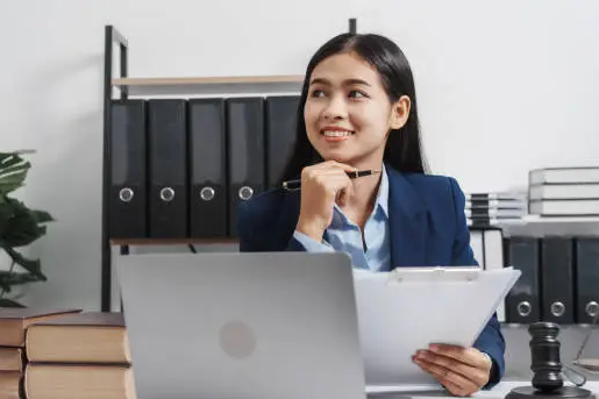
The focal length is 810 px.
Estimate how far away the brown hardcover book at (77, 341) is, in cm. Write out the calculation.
Edges: (24, 340), (127, 340)
True size ≈ 14.1 cm
Size in the image = 127 - 24 = 103 px
Distance = focal length × true size / size in the image = 810 × 14.1 / 103 = 110.9 cm
